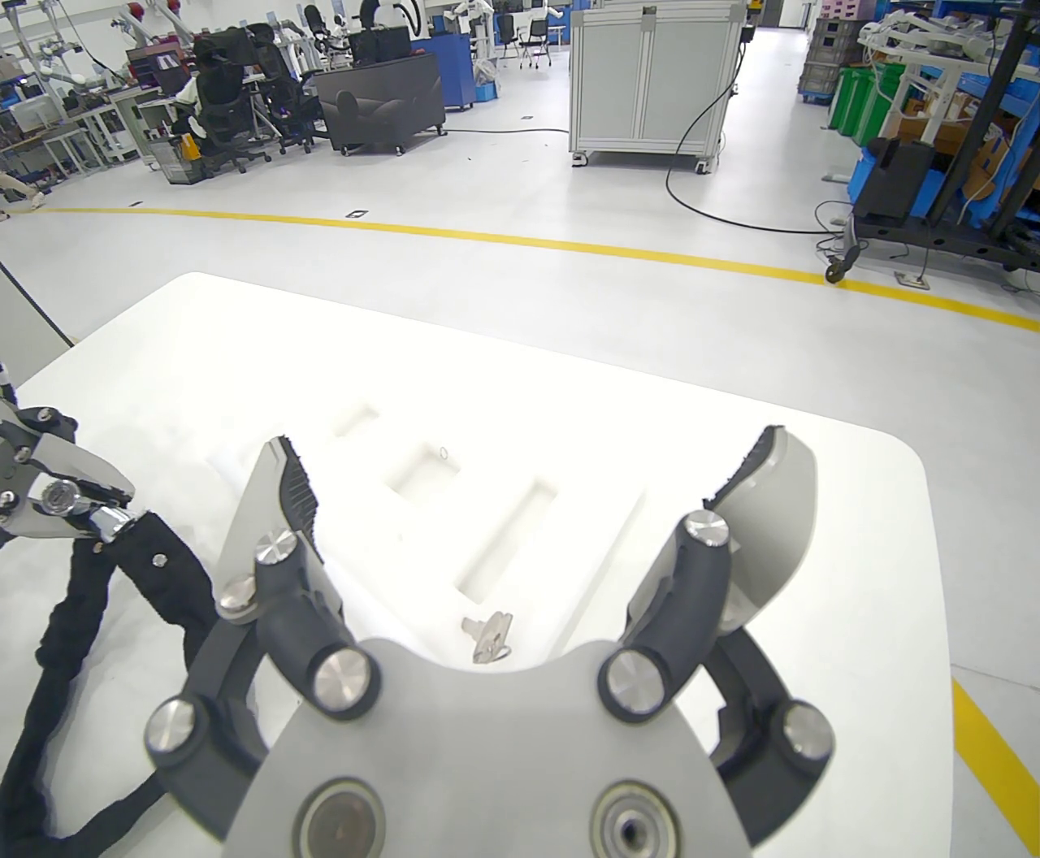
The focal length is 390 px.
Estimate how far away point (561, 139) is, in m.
3.17
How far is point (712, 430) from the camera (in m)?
0.33
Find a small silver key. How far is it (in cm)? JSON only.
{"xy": [487, 638], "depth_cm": 21.6}
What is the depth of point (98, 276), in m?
2.43
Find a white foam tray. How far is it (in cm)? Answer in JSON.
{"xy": [602, 529], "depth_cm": 24.7}
